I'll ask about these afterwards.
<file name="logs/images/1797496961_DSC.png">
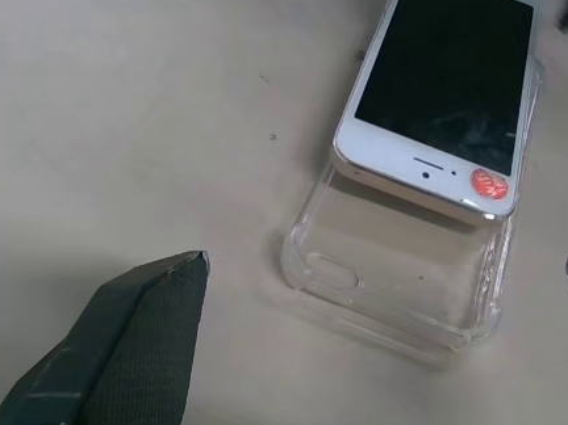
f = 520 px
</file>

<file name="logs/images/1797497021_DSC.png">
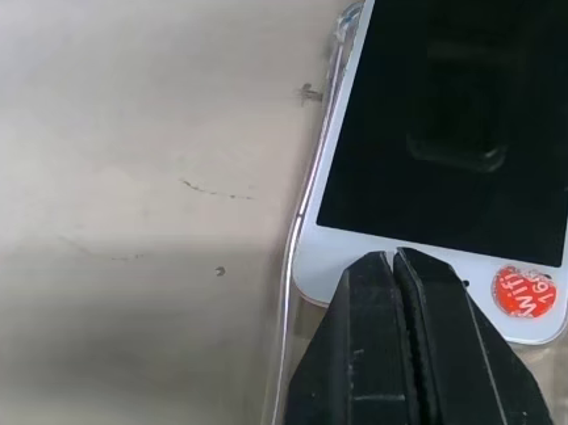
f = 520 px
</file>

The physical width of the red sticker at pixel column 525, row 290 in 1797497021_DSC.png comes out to 1.2 cm.
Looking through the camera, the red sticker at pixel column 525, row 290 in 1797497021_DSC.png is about 10.3 cm away.
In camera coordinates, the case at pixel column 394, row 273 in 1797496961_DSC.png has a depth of 14.1 cm.
